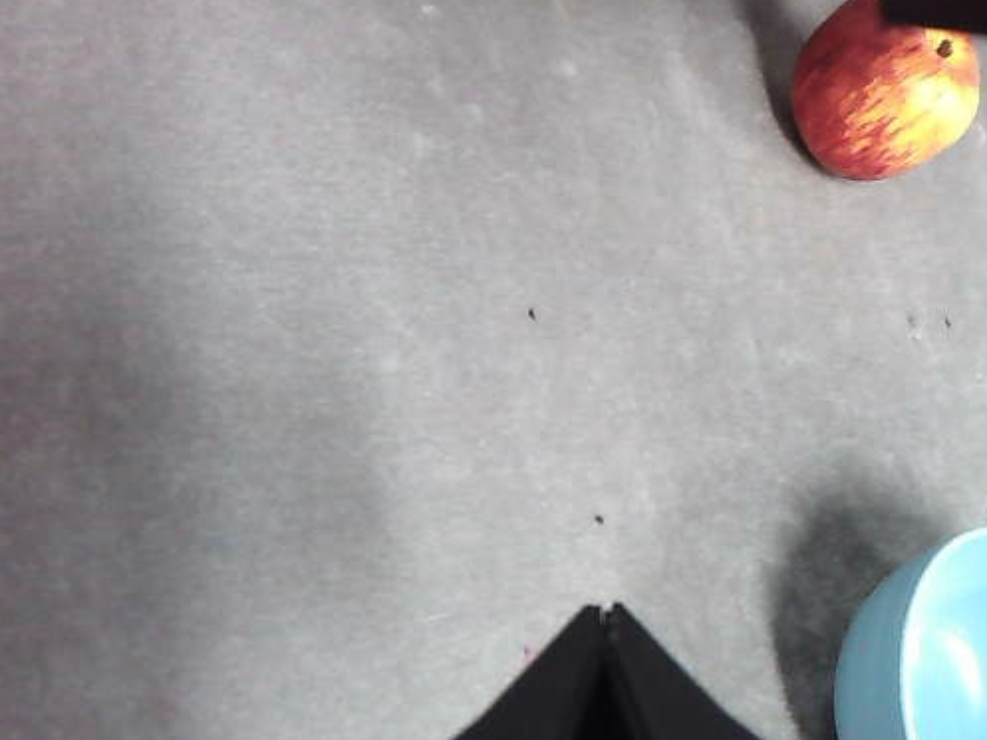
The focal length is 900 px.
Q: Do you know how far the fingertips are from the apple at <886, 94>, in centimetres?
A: 29.7 cm
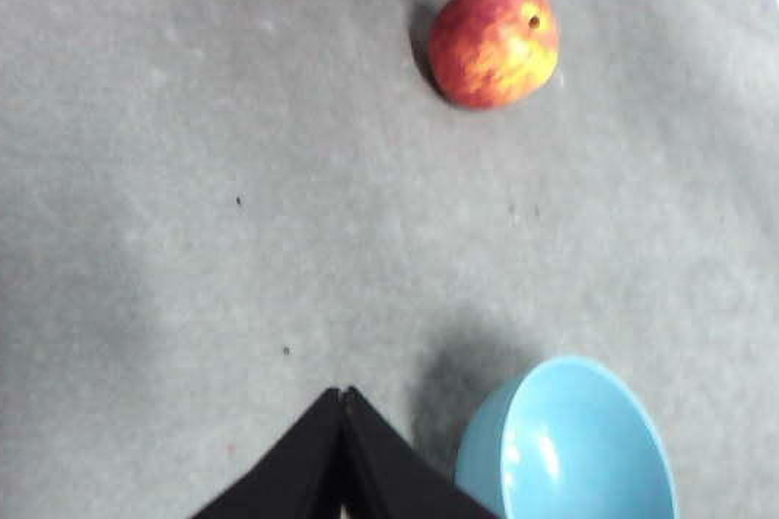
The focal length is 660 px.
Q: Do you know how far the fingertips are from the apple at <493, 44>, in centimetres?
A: 29.1 cm
